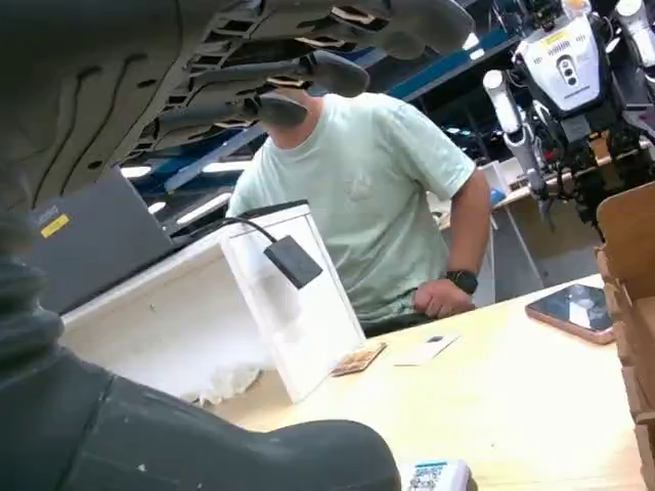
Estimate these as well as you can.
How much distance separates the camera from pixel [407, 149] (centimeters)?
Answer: About 95.4 centimeters.
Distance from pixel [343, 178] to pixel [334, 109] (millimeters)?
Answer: I get 159 millimeters.
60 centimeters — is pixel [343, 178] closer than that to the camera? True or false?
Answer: False.
